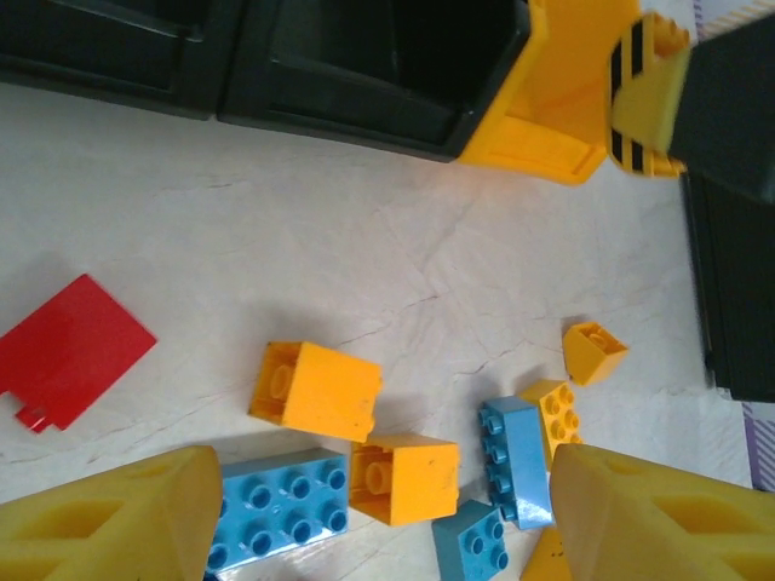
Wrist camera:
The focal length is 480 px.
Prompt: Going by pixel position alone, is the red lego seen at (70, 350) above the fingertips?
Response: Yes.

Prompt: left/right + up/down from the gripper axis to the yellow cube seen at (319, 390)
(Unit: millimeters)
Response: Move 24 mm to the left and 39 mm down.

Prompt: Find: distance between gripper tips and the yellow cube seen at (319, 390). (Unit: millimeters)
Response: Something like 88 mm.

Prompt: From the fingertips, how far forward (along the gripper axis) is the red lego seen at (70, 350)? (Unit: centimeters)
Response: Looks like 5.4 cm.

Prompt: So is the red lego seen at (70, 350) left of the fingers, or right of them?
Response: My answer: left.

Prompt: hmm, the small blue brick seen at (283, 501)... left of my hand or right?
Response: Easy: left.

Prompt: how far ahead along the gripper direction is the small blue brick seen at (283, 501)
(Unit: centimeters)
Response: I'd say 5.8 cm.

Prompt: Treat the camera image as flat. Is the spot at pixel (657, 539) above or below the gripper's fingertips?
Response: The spot at pixel (657, 539) appears below the gripper's fingertips in the camera image.

